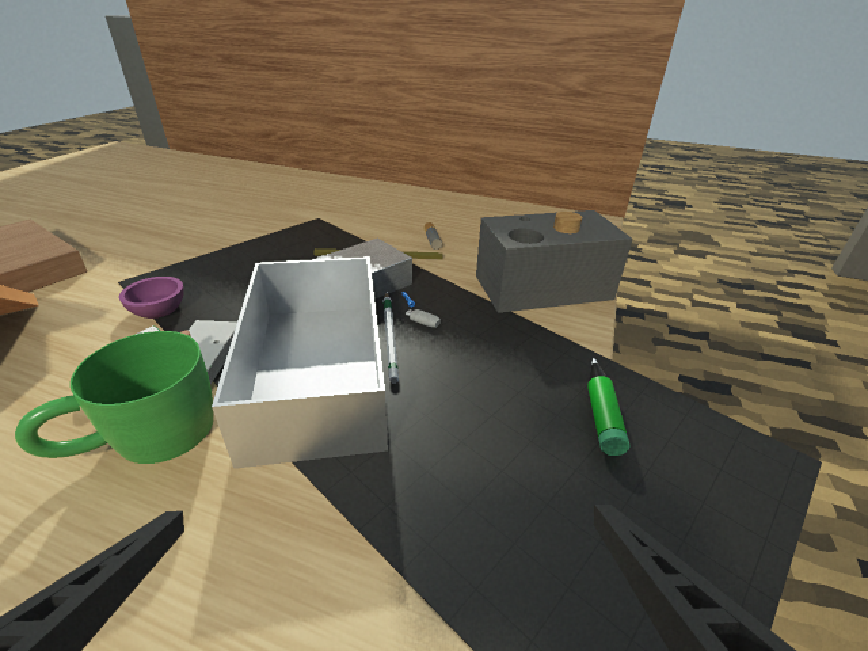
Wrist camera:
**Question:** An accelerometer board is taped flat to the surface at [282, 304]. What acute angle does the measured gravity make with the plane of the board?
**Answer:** Around 0°.

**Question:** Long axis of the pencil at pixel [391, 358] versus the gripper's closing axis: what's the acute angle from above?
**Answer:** Around 84°.

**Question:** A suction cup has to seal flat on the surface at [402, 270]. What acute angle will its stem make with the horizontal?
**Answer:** Around 1°.

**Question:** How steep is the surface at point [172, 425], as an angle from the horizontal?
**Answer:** Around 86°.

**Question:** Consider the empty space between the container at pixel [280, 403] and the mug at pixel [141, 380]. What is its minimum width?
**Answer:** Around 0.6 inches.

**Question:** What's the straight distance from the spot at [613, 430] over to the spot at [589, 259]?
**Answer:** Around 7.4 inches.

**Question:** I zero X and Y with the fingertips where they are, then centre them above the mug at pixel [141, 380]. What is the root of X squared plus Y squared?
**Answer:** Around 9.1 inches.

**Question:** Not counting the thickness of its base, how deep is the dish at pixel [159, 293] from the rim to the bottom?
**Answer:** Around 0.6 inches.

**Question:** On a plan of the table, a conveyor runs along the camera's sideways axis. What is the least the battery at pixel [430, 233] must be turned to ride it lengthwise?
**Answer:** Around 79°.

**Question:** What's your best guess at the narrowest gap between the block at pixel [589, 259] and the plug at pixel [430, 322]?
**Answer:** Around 2.3 inches.

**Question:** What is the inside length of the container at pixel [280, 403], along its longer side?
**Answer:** Around 6.7 inches.

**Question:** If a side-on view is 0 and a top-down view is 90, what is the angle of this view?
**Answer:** Around 35°.

